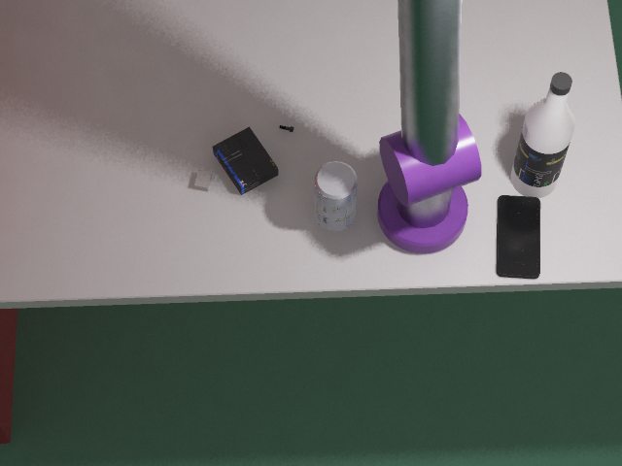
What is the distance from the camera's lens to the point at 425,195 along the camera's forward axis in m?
2.19

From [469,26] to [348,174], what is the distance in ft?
1.41

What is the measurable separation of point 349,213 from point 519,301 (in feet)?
2.75

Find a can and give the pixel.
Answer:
(335,196)

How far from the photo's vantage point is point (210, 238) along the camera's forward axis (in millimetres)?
2374

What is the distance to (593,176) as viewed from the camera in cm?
242.2

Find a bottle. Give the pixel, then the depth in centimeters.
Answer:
(544, 141), 223.7 centimeters

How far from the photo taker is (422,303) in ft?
10.06

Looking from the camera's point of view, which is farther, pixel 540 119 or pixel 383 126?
pixel 383 126

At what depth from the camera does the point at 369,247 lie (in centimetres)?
236.7

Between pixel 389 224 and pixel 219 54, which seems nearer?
pixel 389 224

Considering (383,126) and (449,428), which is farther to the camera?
(449,428)

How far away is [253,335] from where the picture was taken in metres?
3.04

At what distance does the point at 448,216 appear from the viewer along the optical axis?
2352 mm

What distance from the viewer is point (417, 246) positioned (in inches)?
91.88

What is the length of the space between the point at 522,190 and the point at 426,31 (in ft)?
1.75

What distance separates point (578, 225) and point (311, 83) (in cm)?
50.5

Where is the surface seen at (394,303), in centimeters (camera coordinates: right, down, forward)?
(17.1, 14.5, 306.6)

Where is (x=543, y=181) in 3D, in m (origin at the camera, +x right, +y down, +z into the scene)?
(0.368, -0.082, 2.350)
